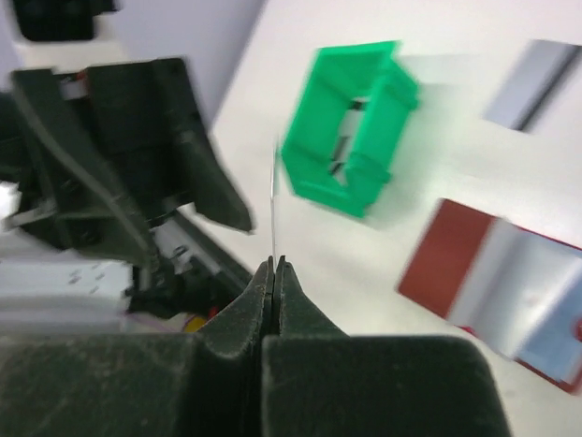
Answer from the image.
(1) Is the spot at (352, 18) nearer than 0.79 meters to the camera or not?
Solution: Yes
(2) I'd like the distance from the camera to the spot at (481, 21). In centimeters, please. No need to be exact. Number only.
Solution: 39
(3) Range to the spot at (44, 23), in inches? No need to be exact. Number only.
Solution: 8
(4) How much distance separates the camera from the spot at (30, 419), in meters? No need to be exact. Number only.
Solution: 0.03
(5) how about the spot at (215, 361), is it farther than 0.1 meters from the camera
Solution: No
